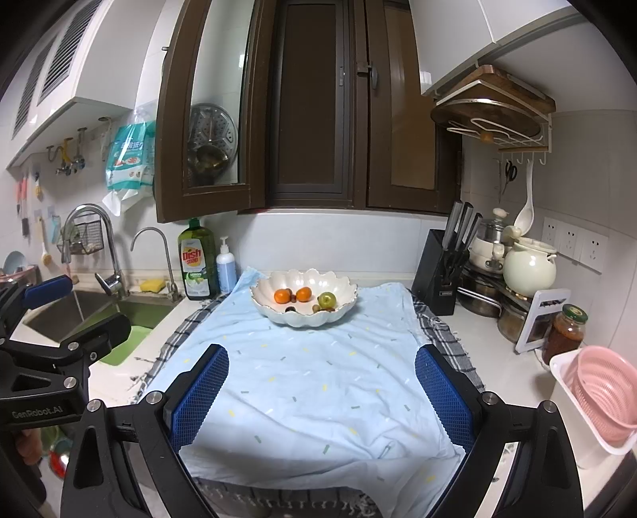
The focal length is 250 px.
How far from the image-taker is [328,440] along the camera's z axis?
0.29 metres

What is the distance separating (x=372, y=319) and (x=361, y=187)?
429 mm

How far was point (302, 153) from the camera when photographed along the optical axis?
80.6 cm

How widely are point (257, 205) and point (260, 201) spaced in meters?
0.02

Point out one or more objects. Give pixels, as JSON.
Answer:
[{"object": "bowl", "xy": [279, 313]}]

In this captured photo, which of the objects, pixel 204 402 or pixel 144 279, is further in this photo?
pixel 144 279

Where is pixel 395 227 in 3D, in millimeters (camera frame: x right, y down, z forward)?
(236, -150, 749)

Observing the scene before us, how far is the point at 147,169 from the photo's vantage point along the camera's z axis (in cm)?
61.3

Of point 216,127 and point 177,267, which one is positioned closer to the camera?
point 216,127

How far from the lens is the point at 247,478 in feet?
0.74

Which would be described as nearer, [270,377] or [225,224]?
[270,377]

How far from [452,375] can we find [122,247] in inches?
43.39

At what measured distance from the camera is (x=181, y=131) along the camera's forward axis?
1.448ft

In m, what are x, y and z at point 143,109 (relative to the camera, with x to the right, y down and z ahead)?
(-0.650, -0.598, 0.559)

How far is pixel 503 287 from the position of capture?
0.52 metres

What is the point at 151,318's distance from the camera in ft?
2.35

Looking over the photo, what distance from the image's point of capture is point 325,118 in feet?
2.48

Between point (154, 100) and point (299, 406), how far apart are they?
3.351 feet
